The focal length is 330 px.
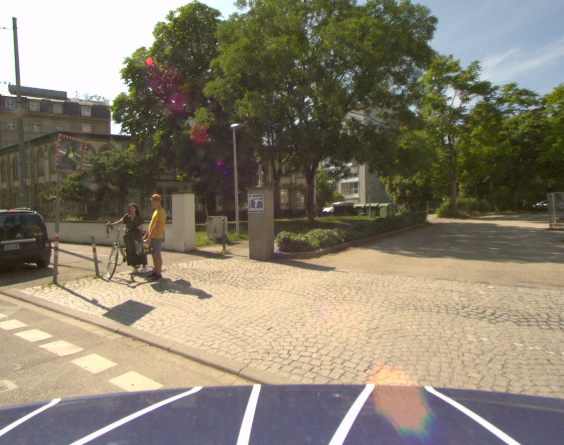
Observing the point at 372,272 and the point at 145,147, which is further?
the point at 145,147

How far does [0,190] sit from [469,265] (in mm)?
42490

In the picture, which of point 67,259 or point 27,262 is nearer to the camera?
point 27,262

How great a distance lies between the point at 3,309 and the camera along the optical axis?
5752 millimetres

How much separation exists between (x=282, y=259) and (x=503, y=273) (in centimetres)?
492

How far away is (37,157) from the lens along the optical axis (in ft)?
93.4

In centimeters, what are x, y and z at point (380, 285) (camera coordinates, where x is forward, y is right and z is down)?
(672, 189, 123)

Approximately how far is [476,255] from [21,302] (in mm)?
11474

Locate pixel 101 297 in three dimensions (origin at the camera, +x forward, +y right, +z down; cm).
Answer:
(624, -350, 145)

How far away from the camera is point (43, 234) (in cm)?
826

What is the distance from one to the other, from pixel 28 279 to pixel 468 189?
151 feet

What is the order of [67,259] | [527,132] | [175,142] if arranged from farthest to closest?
[527,132] → [175,142] → [67,259]

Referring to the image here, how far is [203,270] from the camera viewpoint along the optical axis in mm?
8378

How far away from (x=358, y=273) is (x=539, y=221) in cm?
2378

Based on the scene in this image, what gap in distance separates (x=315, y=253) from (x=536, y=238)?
11.3 m

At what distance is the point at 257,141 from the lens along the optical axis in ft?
51.7

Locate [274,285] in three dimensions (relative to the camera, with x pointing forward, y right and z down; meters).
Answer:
(6.91, -0.19, 1.30)

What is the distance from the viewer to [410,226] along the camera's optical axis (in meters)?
19.5

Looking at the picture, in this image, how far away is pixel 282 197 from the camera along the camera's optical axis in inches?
1444

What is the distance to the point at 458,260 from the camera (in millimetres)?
9253

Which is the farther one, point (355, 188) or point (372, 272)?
point (355, 188)

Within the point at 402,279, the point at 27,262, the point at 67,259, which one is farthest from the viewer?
the point at 67,259

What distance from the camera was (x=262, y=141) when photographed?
46.6 feet
